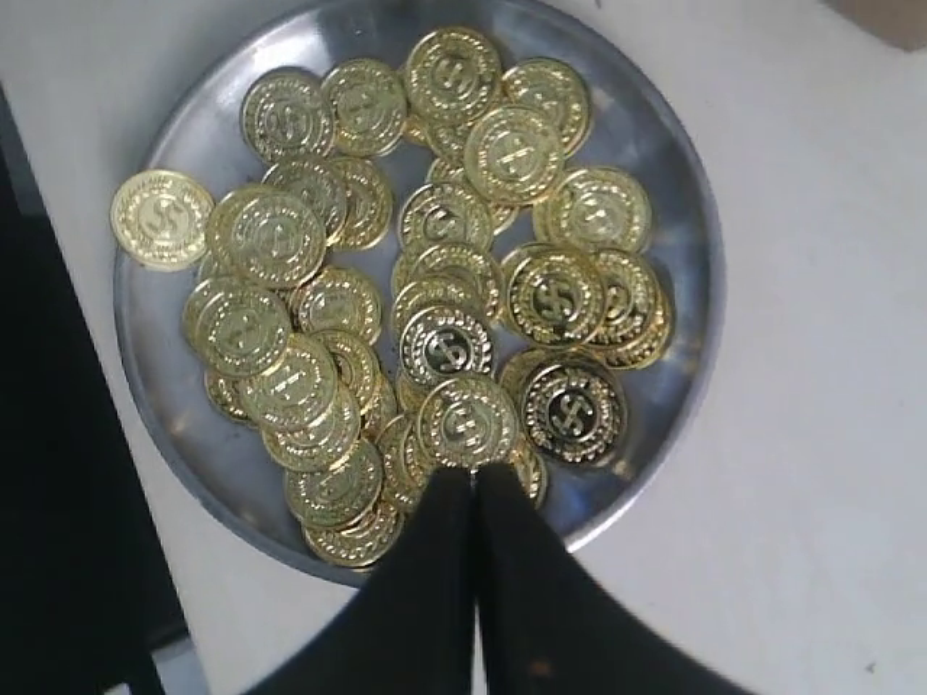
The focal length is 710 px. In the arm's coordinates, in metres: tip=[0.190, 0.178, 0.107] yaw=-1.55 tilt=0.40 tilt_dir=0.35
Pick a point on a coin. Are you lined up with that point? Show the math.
Coin: at (461, 420)
Spot straight below the gripper: (500, 425)
Gap right in the picture ≈ -0.013 m
Gap up in the picture ≈ 0.001 m
Picture right, in the arm's axes = (cos(yaw), sin(yaw)) = (cos(-1.55), sin(-1.55)) = (0.021, -1.000)
Picture up, in the arm's axes = (-sin(yaw), cos(yaw)) = (1.000, 0.021)
Move = gap right × picture right + gap up × picture up = -0.013 × (0.021, -1.000) + 0.001 × (1.000, 0.021) = (0.001, 0.013) m
Target = tip + move = (0.190, 0.178) + (0.001, 0.013) = (0.191, 0.191) m
Distance to move = √(0.001² + 0.013²) = 0.013 m
Lined up (within 0.02 m)? 0.013 < 0.02, so yes
